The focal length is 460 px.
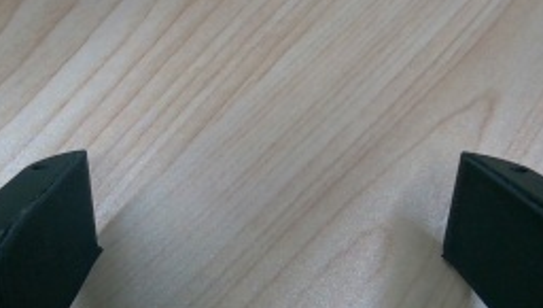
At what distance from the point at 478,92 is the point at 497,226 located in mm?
58

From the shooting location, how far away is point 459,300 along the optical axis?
100mm

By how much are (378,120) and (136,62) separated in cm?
6.6

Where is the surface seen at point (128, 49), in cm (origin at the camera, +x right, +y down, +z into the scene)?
(-4.0, -2.9, 12.6)

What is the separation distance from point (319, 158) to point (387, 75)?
0.033 m

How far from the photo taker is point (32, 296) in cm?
6.5

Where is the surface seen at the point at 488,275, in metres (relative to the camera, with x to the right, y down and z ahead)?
(0.037, 0.021, 0.082)

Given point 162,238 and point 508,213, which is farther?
point 162,238

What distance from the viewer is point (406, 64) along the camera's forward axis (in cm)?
13.0

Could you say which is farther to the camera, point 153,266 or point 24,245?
point 153,266

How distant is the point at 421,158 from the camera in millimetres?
116

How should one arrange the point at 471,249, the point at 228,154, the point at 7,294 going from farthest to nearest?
the point at 228,154, the point at 471,249, the point at 7,294

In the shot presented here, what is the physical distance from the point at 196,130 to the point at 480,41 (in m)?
0.084

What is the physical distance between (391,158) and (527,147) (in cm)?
3.5

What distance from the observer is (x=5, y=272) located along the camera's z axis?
5.8 centimetres

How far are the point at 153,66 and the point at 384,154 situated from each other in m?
0.065

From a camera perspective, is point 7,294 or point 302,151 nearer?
point 7,294

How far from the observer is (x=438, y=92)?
0.126m

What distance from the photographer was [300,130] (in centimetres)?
11.8

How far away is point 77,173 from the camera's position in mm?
82

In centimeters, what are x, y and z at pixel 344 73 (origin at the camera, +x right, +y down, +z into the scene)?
(1.9, -2.2, 12.7)

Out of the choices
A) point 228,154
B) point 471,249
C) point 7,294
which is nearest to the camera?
point 7,294

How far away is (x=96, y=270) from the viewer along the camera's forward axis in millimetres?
97
